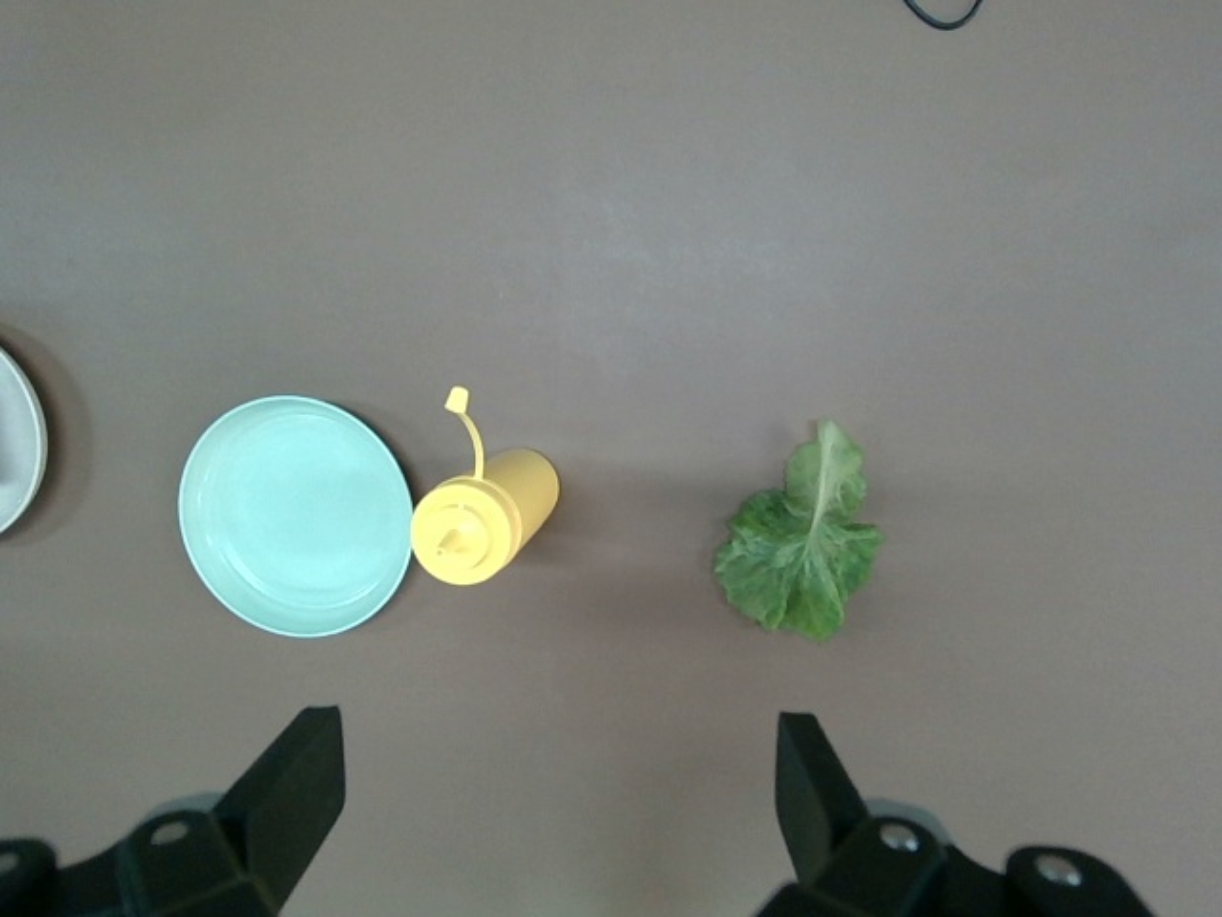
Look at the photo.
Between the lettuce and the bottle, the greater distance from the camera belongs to the lettuce.
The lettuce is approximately 4.3 inches in width.
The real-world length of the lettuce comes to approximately 6.2 inches.
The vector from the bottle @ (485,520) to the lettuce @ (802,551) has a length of 10.1 inches.
